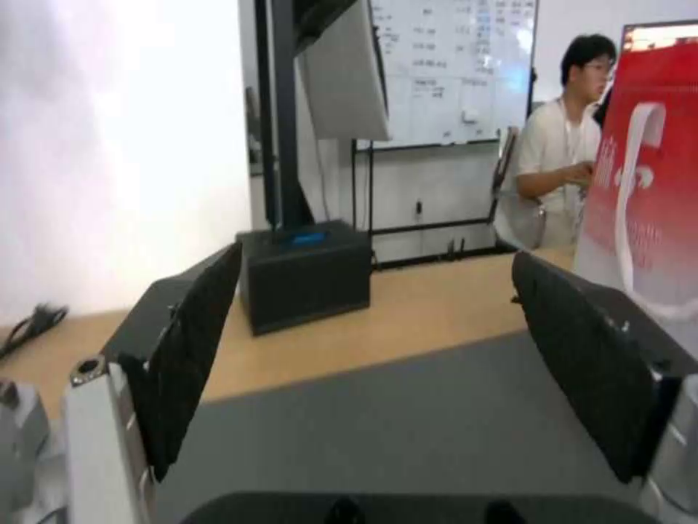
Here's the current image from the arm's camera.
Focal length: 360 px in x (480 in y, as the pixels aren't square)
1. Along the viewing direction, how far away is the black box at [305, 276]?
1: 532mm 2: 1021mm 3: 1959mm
1: 532mm
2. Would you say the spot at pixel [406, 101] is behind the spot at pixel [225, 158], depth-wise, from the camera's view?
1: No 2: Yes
2: Yes
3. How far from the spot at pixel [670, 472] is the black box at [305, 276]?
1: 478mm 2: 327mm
1: 478mm
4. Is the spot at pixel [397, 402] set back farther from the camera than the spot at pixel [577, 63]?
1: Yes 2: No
2: No
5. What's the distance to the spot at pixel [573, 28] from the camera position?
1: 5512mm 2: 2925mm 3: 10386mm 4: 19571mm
2: 2925mm
